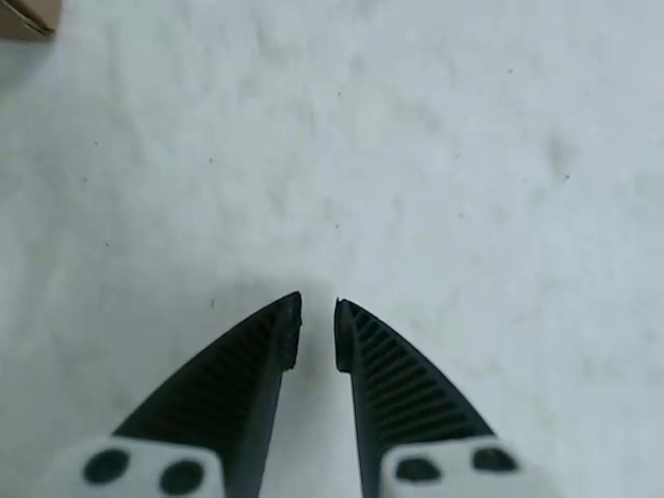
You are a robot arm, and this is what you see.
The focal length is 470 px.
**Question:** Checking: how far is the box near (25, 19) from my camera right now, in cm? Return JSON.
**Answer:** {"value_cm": 15.3}

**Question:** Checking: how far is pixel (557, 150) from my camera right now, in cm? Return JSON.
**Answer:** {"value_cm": 17.5}

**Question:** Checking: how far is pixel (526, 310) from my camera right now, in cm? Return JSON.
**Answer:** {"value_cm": 16.9}

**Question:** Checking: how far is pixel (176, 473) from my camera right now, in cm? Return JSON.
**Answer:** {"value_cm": 7.2}

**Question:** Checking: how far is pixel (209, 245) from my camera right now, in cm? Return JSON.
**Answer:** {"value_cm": 16.6}

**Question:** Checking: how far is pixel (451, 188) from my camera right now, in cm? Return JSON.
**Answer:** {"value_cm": 17.2}

